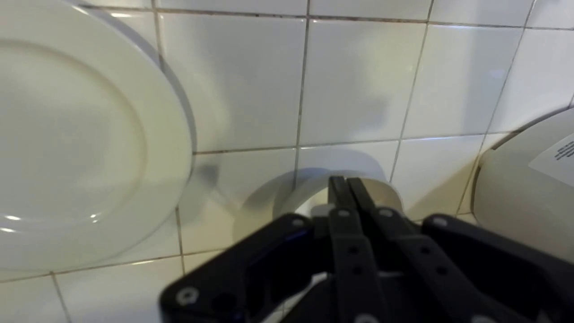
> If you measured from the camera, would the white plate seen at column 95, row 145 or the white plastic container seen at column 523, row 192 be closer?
The white plate.
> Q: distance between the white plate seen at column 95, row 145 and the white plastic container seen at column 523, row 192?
Approximately 40.5 cm.
